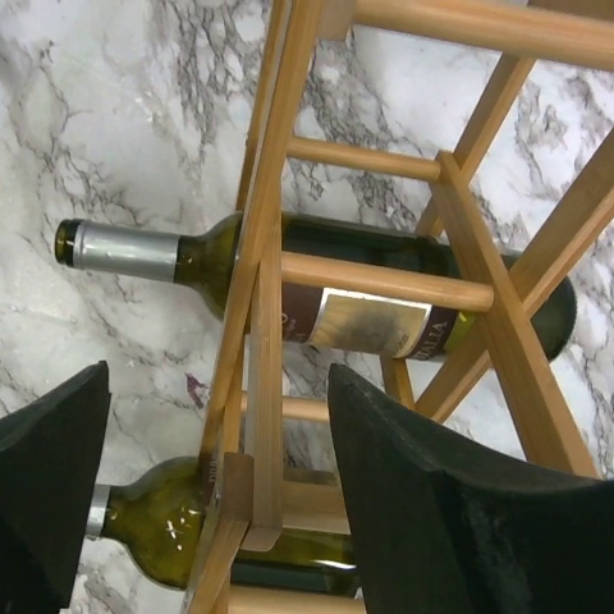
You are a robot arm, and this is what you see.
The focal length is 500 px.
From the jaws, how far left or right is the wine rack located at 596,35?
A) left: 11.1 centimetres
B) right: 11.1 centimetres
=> B
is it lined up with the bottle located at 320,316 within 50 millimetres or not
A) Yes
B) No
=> B
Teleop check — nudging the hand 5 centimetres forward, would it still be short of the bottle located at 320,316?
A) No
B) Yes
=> B
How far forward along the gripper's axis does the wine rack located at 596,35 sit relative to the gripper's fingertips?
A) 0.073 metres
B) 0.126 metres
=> A
